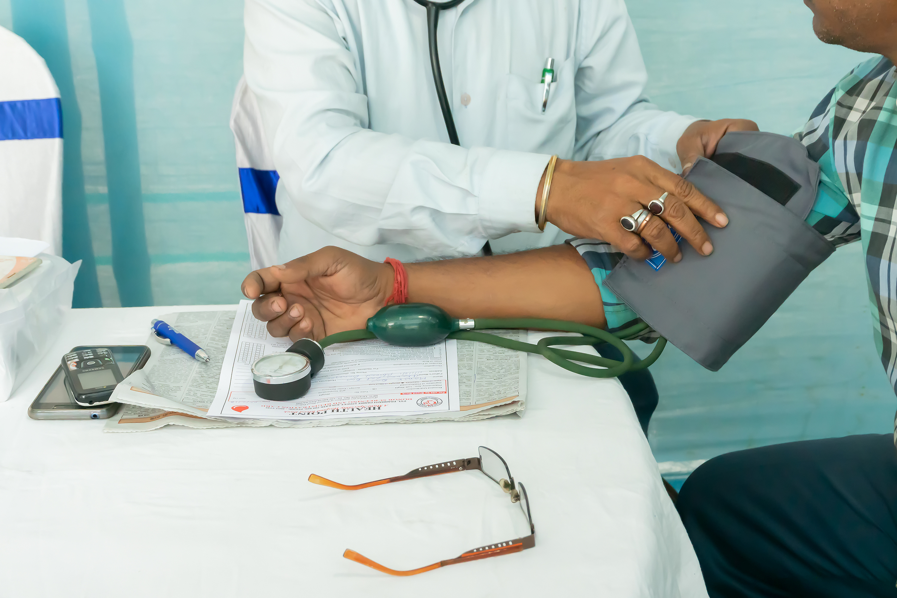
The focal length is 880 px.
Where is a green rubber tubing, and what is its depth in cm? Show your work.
Location: (547, 344)
Edge pixels: (321, 339), (660, 352)
Size in pixels = √((660 - 321)² + (352 - 339)²) = 339 px
Actual size ≈ 28.6 cm
Depth = focal length · actual size / size in pixels = 880 · 28.6 / 339 = 74.2 cm
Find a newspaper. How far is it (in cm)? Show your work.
Location: (197, 383)
Edge pixels: (115, 390), (524, 383)
Size in pixels = √((524 - 115)² + (390 - 383)²) = 409 px
Actual size ≈ 31.9 cm
Depth = focal length · actual size / size in pixels = 880 · 31.9 / 409 = 68.6 cm
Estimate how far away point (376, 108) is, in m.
0.985
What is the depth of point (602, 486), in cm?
58.5
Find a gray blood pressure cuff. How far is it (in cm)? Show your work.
Location: (738, 250)
Edge pixels: (674, 343), (801, 144)
Size in pixels = √((801 - 674)² + (343 - 144)²) = 236 px
Actual size ≈ 19.8 cm
Depth = focal length · actual size / size in pixels = 880 · 19.8 / 236 = 73.8 cm
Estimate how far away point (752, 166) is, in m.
0.769
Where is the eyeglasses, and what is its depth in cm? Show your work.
Location: (450, 466)
Edge pixels: (309, 480), (527, 502)
Size in pixels = √((527 - 309)² + (502 - 480)²) = 219 px
Actual size ≈ 14.7 cm
Depth = focal length · actual size / size in pixels = 880 · 14.7 / 219 = 59.1 cm
